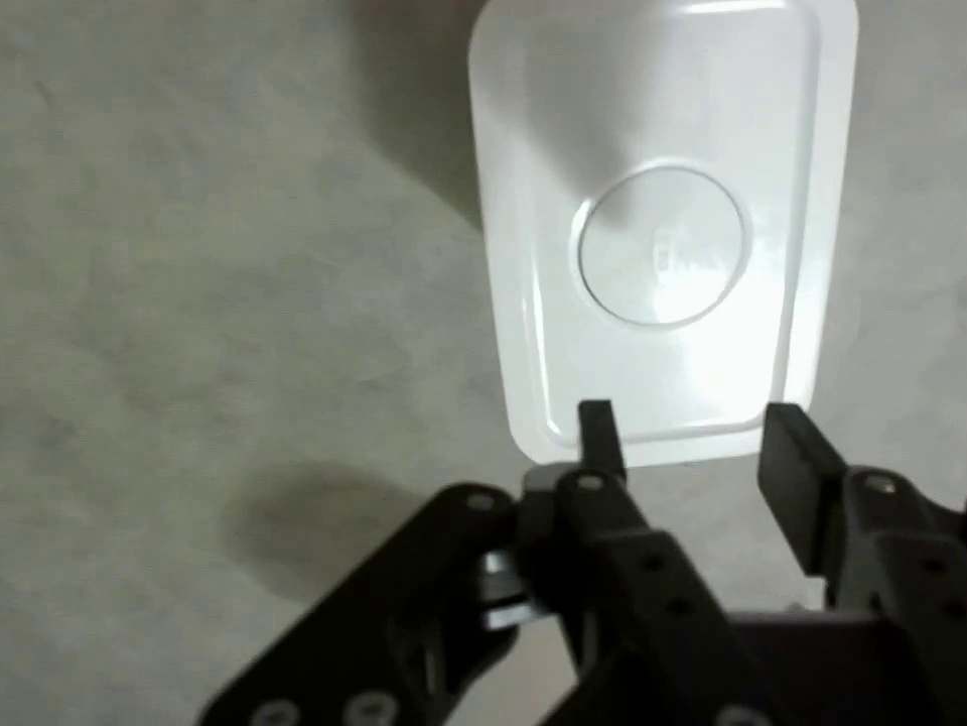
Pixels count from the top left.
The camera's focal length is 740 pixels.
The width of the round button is 5.2 cm.
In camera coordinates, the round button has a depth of 22.7 cm.
